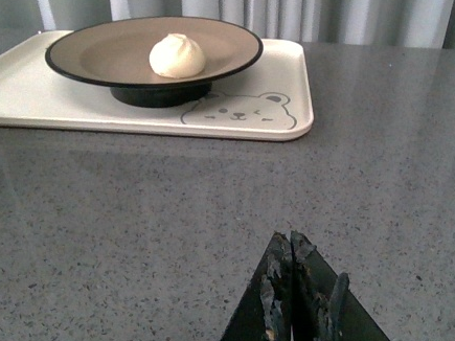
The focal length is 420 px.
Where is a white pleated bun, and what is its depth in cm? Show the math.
Location: (177, 55)
Edge pixels: (149, 56), (204, 56)
Span in the image = 204 - 149 = 55 px
Actual span ≈ 5.8 cm
Distance = focal length · actual span / span in the image = 420 · 5.8 / 55 = 44.3 cm
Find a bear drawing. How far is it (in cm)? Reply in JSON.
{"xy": [241, 112], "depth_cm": 42.6}
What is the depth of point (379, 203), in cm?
31.0
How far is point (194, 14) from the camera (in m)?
0.64
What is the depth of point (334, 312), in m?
0.07
